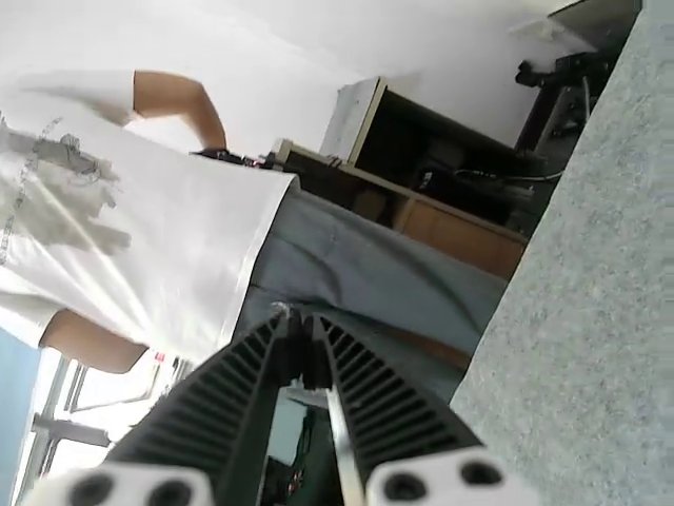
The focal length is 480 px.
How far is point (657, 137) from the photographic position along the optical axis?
43.1 centimetres

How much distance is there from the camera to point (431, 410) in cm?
9.1

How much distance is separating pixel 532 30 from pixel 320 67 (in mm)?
721

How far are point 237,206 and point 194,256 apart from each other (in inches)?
4.24

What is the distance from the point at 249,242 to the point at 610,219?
507mm

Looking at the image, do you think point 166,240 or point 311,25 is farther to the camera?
point 311,25

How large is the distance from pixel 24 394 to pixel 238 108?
61.97 inches

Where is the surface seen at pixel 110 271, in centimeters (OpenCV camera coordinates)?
(-33.3, 3.6, 74.3)

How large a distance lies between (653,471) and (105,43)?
6.276ft

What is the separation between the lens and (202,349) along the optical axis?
2.580 feet

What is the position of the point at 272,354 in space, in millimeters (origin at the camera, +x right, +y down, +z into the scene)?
(-12, 24, 108)

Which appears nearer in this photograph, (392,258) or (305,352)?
(305,352)

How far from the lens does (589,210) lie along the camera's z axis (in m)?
0.481

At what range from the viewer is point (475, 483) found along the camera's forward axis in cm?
7.5

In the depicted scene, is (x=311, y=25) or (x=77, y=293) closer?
(x=77, y=293)

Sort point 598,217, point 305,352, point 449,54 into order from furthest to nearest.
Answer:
point 449,54 → point 598,217 → point 305,352

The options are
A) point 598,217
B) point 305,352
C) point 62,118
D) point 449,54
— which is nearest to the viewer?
point 305,352

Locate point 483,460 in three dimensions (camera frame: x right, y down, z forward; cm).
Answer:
(2.5, 3.4, 7.7)

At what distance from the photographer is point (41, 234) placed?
2.388 feet

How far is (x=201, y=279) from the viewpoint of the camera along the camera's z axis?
767 mm

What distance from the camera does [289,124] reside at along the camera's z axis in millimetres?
1841

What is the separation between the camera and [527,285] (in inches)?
20.86

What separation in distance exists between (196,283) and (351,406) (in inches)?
27.87
